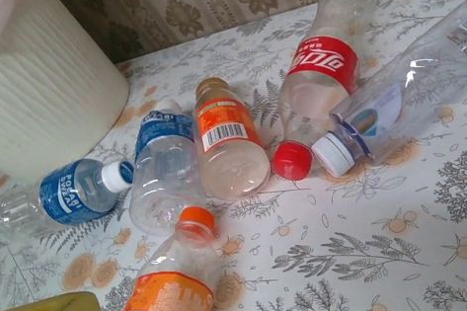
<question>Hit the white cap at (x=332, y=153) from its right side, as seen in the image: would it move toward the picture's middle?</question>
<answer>yes</answer>
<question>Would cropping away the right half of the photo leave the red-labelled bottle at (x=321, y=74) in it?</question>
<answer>no</answer>
